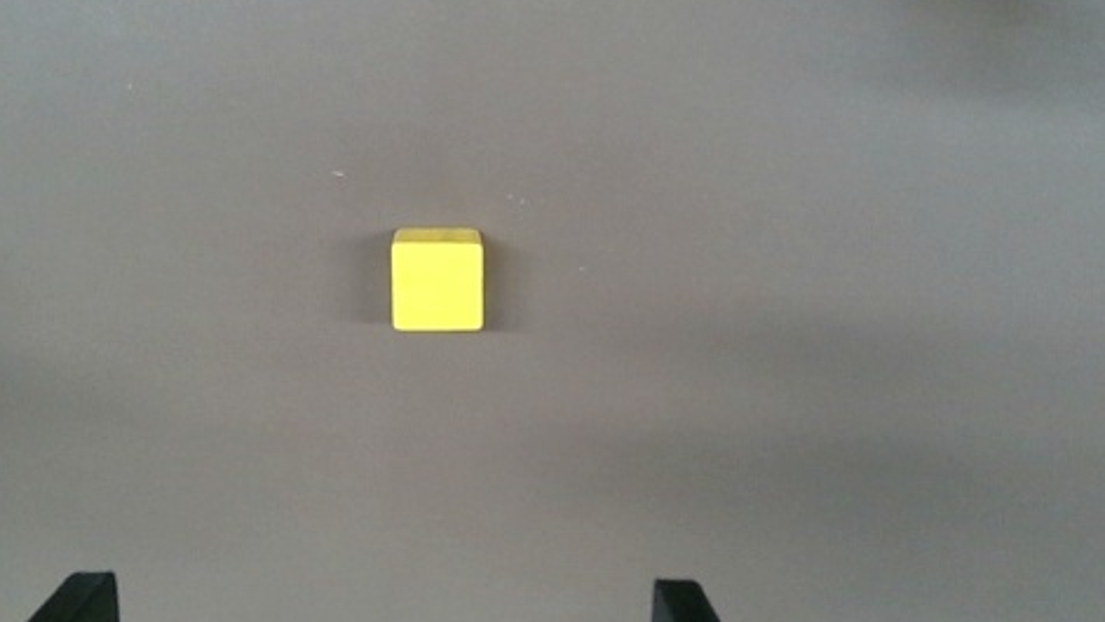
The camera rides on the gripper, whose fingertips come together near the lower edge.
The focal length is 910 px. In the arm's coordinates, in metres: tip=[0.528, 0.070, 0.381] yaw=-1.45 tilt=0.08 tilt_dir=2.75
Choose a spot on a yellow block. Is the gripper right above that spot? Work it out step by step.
Yellow block: pixel (435, 261)
Going straight down, the gripper lands at: (451, 268)
Gap right in the image: about -0.009 m
Gap up in the image: about 0.003 m
Image right, in the arm's axes = (cos(yaw), sin(yaw)) = (cos(-1.45), sin(-1.45)) = (0.121, -0.993)
Image up, in the arm's axes = (-sin(yaw), cos(yaw)) = (0.993, 0.121)
Move = gap right * image right + gap up * image up = -0.009 * (0.121, -0.993) + 0.003 * (0.993, 0.121) = (0.002, 0.009) m
Goal = tip + move = (0.528, 0.070) + (0.002, 0.009) = (0.530, 0.079) m
Length of the move = sqrt(0.002^2 + 0.009^2) = 0.009 m
Lined up (within 0.02 m)? 0.009 < 0.02, so yes
